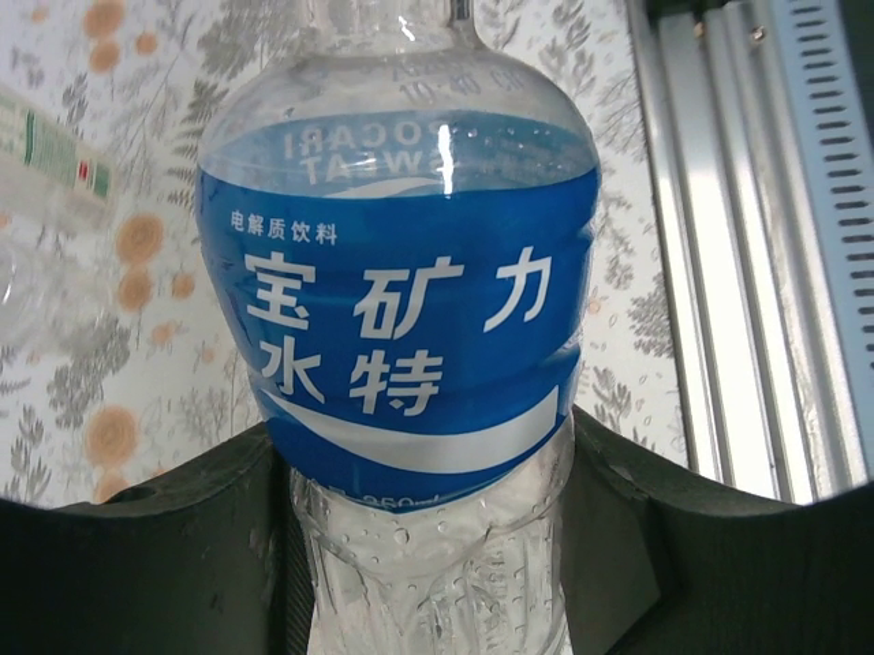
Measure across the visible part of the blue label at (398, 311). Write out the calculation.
Real span ~ 5.3 cm
Endpoints: (398, 115), (398, 509)
Span in pixels = 509 - 115 = 394 px
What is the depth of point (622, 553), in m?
0.073
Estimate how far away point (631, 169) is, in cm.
35.3
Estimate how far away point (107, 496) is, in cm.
36.2
